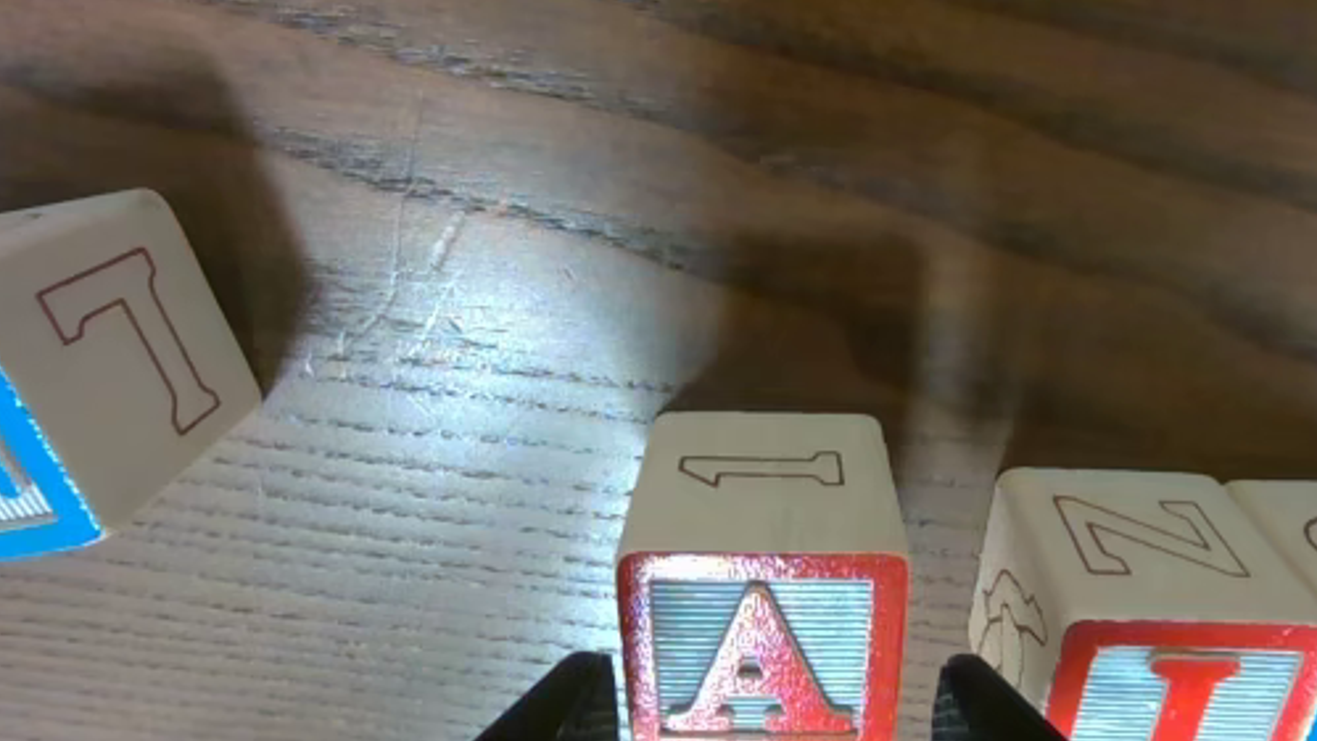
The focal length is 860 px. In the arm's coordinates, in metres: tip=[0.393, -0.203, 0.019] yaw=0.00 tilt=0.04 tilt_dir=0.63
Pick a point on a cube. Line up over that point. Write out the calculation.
Cube: pixel (764, 541)
Going straight down, the gripper lands at: (758, 697)
Gap right in the picture ≈ 0.000 m
Gap up in the picture ≈ 0.020 m
Picture right, in the arm's axes = (cos(yaw), sin(yaw)) = (cos(0.00), sin(0.00)) = (1.000, 0.000)
Picture up, in the arm's axes = (-sin(yaw), cos(yaw)) = (0.000, 1.000)
Move = gap right * picture right + gap up * picture up = 0.000 * (1.000, 0.000) + 0.020 * (0.000, 1.000) = (0.000, 0.020) m
Target = tip + move = (0.393, -0.203) + (0.000, 0.020) = (0.393, -0.183) m
Length of the move = sqrt(0.000^2 + 0.020^2) = 0.02000 m
Lined up before moving (within 0.02 m)? 0.02000 >= 0.02, so no
